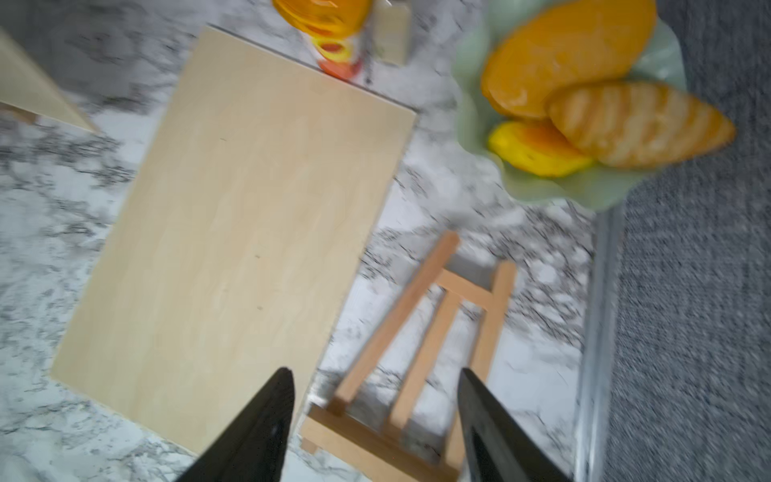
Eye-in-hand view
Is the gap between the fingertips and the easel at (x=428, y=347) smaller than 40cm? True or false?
true
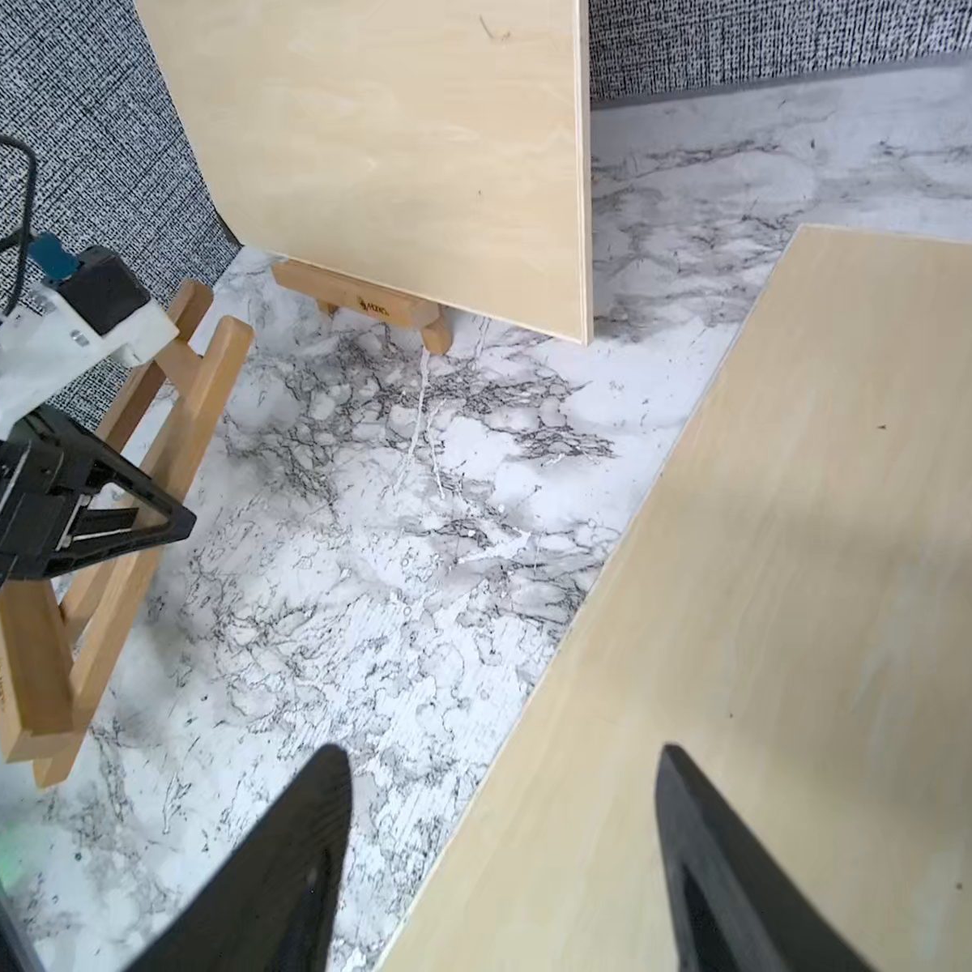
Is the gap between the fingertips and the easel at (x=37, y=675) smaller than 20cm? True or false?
false
